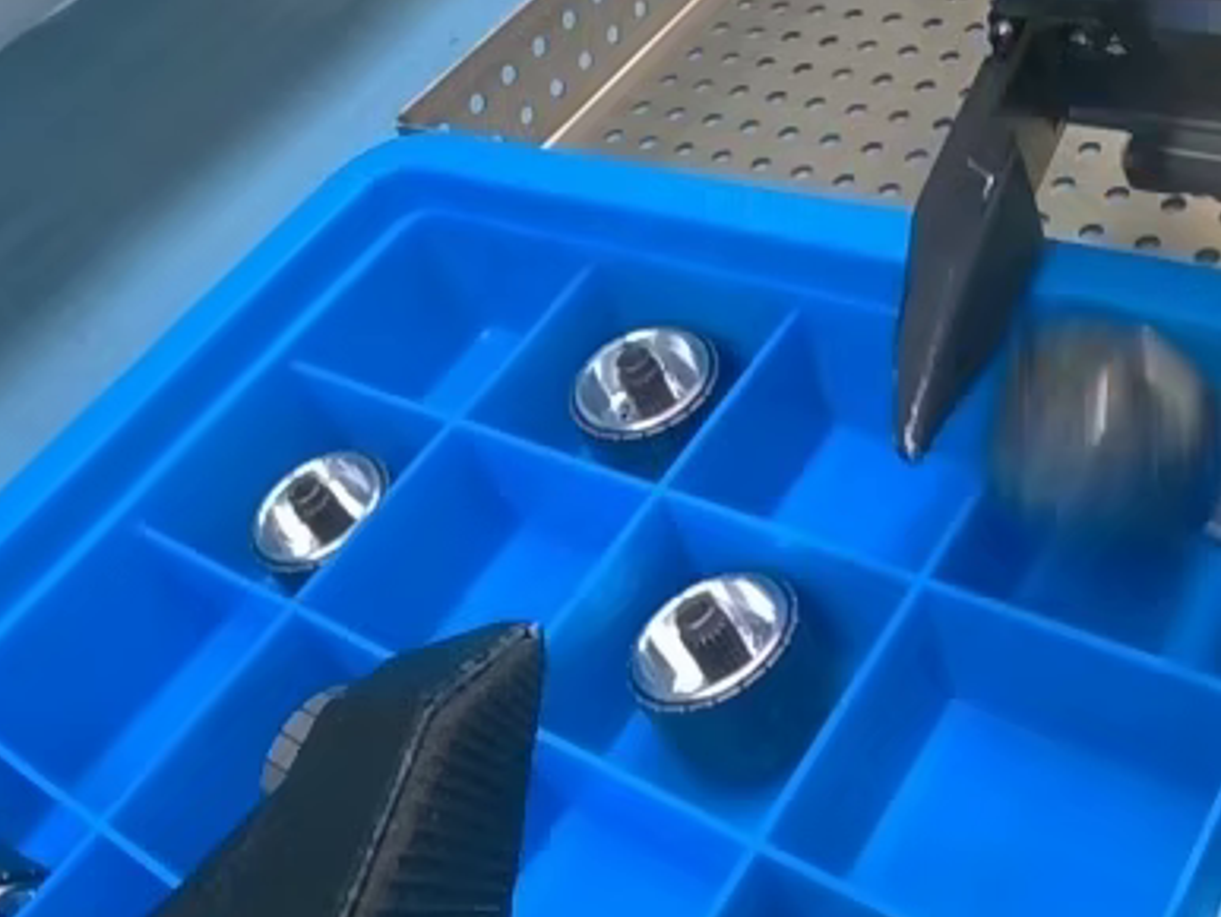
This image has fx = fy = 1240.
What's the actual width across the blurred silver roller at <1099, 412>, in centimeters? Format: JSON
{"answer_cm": 3.6}

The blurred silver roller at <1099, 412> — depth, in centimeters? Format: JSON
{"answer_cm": 19.9}

